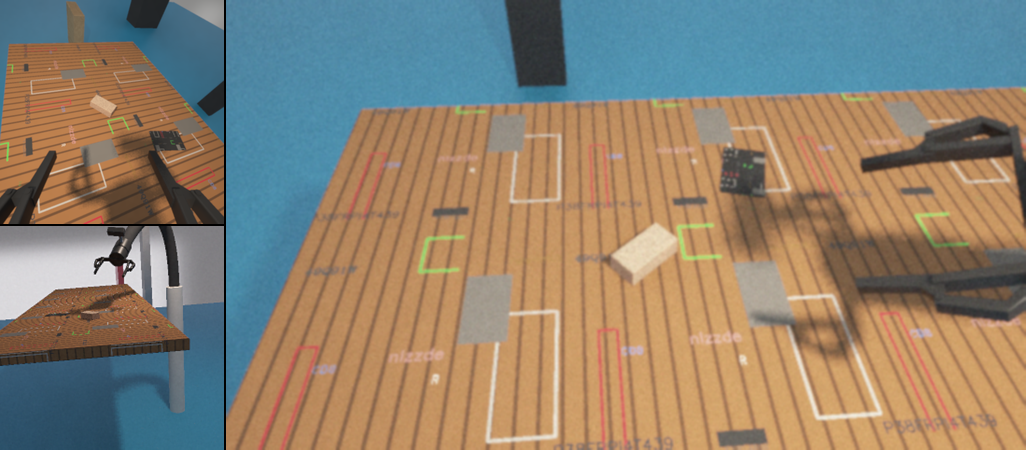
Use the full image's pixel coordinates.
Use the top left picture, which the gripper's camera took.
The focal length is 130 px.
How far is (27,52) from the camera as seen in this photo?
44.0cm

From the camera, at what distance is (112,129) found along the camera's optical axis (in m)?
0.332

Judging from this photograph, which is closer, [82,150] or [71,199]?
[71,199]

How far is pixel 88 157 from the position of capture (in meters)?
0.276

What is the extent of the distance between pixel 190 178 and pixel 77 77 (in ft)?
1.326

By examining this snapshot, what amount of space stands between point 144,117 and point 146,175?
0.154 metres

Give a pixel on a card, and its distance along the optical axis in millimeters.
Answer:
(166, 140), 347 millimeters

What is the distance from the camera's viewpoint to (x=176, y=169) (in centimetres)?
30.7

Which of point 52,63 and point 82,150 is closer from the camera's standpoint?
point 82,150

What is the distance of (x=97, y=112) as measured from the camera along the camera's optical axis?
35.1 cm

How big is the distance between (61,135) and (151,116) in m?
0.256

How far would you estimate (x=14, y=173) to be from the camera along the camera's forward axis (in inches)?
8.86

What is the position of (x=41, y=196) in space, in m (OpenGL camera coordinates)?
(-0.125, -0.150, -0.217)

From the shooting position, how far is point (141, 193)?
0.855ft

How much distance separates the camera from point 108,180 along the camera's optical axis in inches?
10.20

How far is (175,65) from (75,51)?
2033mm

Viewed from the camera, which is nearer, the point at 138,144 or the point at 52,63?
the point at 138,144

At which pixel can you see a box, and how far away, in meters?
[103,105], 0.341 meters

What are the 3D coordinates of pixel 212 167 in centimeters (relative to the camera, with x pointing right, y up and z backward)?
(23.9, -13.3, -33.3)
